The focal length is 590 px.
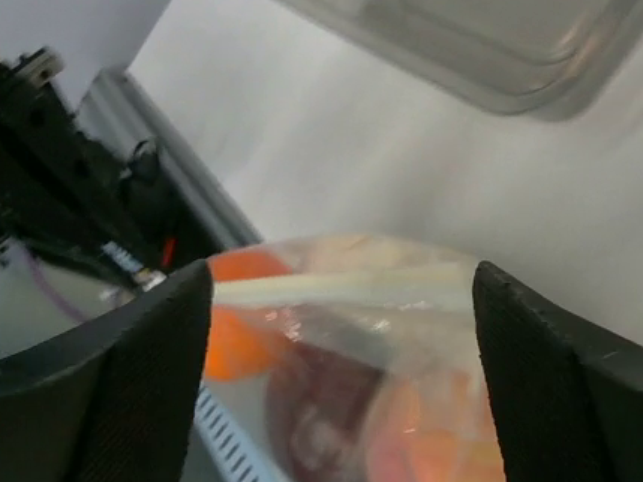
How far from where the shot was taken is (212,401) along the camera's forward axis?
0.526 meters

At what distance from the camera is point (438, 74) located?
45.3cm

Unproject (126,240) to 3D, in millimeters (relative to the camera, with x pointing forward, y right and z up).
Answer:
(304, -100, 1)

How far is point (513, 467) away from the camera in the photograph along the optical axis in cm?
11.8

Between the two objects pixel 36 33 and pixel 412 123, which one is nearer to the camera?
pixel 412 123

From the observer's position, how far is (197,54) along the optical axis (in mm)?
670

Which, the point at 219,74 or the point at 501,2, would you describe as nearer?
the point at 501,2

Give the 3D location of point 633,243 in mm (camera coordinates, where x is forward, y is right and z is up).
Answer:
(340, 185, -1)

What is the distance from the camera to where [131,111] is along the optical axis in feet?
2.343

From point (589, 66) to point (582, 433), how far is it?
358 millimetres

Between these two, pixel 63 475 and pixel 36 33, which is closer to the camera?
pixel 63 475

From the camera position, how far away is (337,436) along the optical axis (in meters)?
0.303

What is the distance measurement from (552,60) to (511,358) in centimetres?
33.6

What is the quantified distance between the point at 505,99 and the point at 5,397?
15.90 inches

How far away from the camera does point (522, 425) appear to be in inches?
4.40

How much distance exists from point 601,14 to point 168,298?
38.0cm

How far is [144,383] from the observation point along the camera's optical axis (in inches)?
4.02

